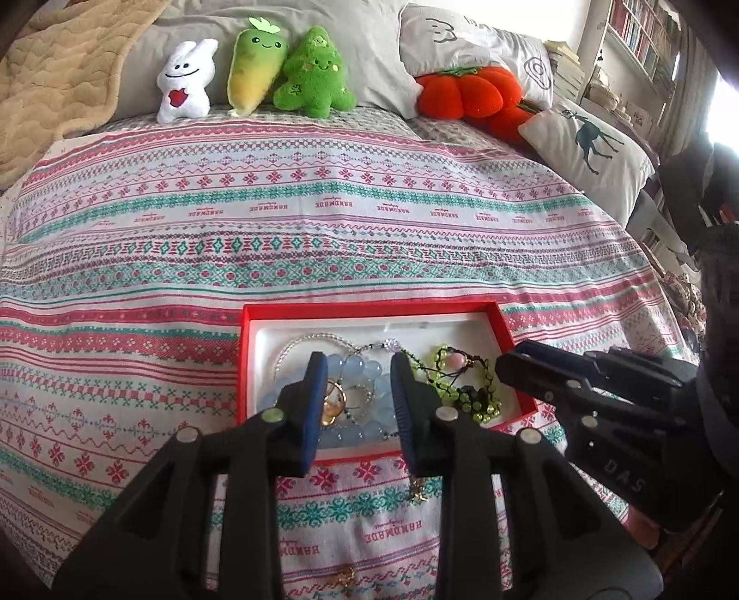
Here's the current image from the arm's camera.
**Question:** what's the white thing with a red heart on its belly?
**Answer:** a plush toy

**Question:** What's the depth of the red box located at (x=506, y=337) in this frame? Answer in a sentence.
**Answer:** I'd estimate 18.4 cm.

**Question:** What is the Euclidean distance between the red box located at (x=506, y=337) and the spot at pixel (x=523, y=385)? Tell me briefly.
**Answer:** Just about 6.7 cm.

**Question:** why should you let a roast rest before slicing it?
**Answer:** resting helps the meat hold on to its juices when you cut it.

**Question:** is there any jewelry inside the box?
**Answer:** yes, there is

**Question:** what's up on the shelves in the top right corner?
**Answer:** books

